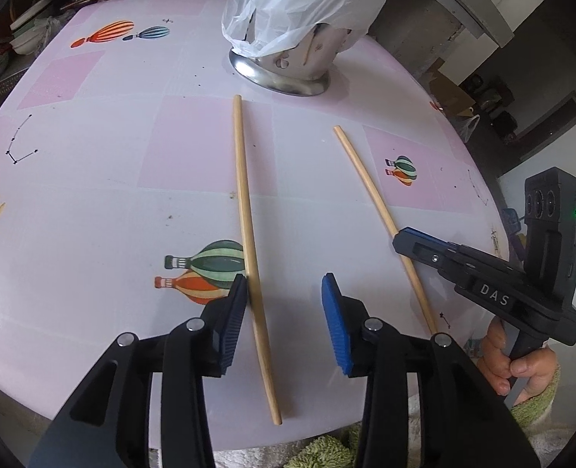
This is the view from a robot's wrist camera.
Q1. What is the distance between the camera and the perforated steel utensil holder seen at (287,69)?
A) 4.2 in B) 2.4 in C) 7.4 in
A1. C)

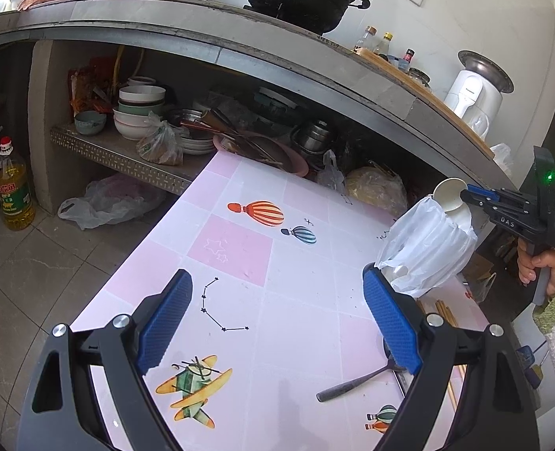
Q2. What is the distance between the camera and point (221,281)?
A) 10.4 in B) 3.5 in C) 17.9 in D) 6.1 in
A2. A)

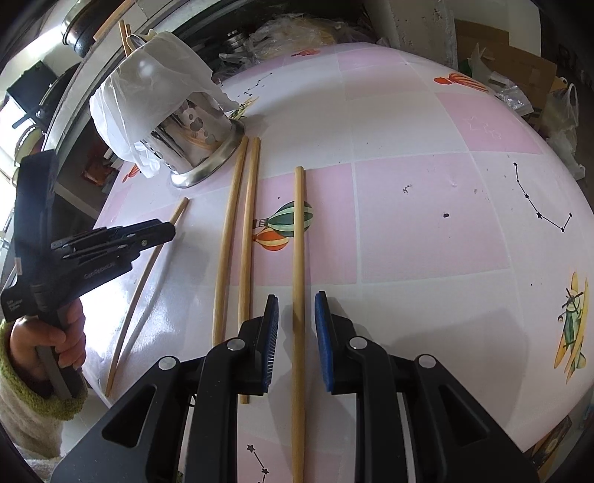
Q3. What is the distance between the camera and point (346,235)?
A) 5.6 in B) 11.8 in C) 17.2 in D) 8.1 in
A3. A)

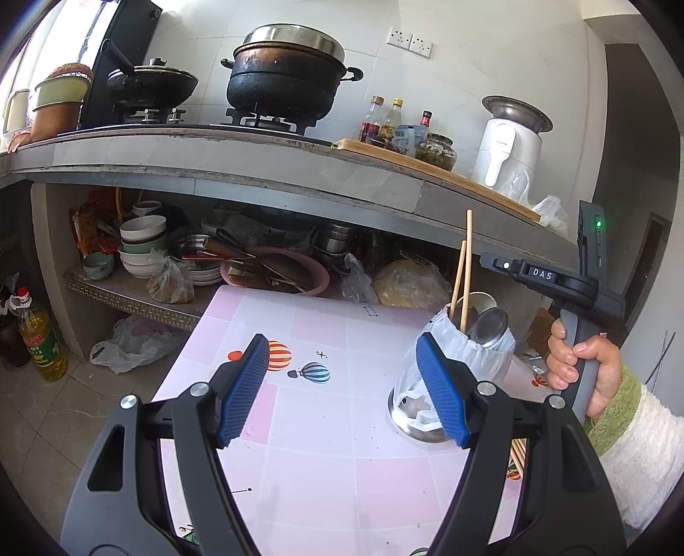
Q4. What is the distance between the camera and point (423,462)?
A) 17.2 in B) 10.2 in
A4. B)

